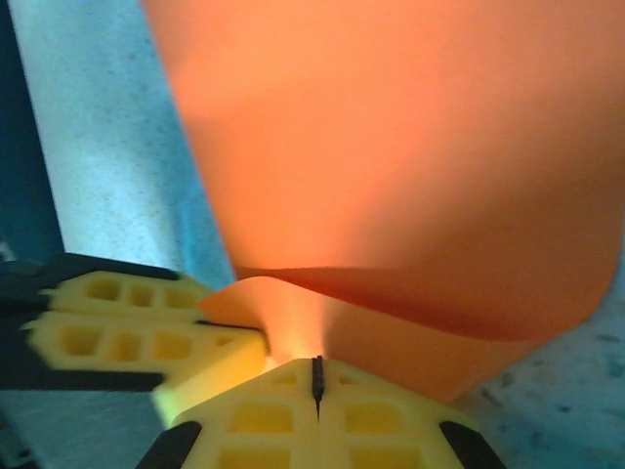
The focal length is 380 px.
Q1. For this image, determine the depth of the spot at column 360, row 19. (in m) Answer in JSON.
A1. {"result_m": 0.069}

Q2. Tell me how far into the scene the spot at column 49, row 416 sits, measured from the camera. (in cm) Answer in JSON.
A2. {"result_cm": 8.8}

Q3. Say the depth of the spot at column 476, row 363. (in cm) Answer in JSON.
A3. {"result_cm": 6.7}

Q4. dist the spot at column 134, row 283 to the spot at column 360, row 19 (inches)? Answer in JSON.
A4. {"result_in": 4.0}

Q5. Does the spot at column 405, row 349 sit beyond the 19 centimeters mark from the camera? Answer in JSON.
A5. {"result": false}

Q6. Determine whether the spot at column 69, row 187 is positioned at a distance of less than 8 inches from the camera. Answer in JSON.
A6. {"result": false}

